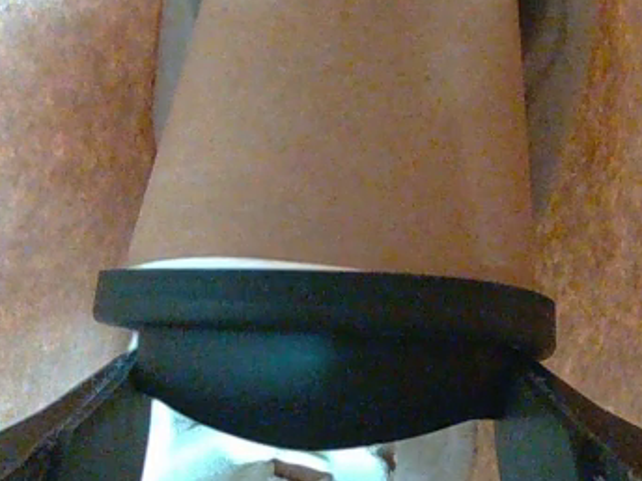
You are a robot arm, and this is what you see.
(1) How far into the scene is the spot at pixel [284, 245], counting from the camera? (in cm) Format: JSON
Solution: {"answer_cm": 12.2}
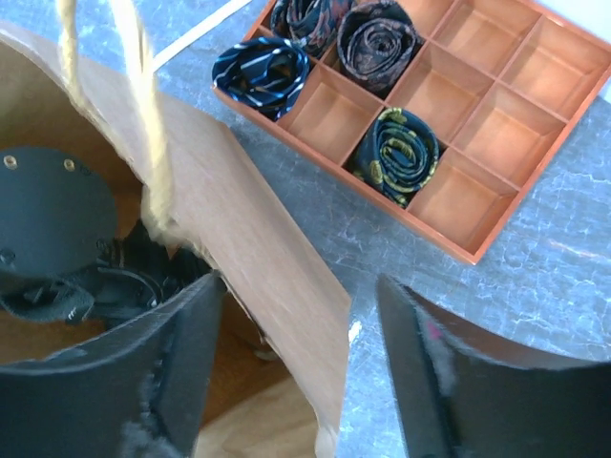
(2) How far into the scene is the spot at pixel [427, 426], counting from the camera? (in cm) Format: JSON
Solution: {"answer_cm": 9.0}
